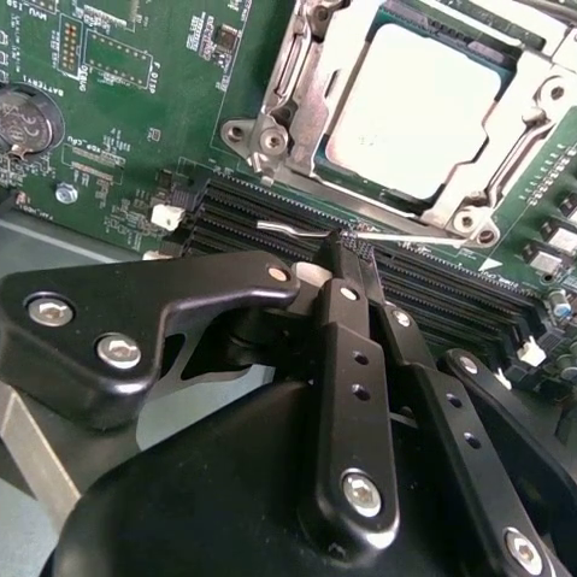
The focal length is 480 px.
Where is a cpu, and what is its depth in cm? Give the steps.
Position in the image: (412, 109)
Edges: (385, 185), (447, 46)
Size in pixels = √((447 − 385)² + (185 − 46)²) = 152 px
Actual size ≈ 4.3 cm
Distance from the camera = focal length × actual size ÷ size in pixels = 480 × 4.3 ÷ 152 = 13.6 cm
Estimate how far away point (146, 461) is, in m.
0.07
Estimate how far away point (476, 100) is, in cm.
13.6
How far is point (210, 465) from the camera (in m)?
0.07
